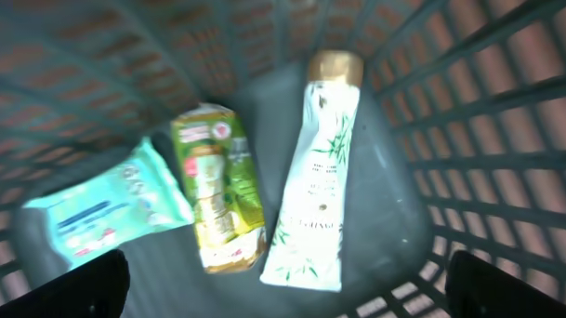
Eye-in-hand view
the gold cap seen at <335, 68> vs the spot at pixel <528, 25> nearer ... The spot at pixel <528, 25>
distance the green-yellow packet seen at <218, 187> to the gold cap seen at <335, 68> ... 14.1 cm
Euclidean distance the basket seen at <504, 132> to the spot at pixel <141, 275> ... 31.4 cm
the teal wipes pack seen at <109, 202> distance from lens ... 26.0 cm
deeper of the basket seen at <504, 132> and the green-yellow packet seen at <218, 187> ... The green-yellow packet
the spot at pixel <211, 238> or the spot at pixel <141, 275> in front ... The spot at pixel <211, 238>
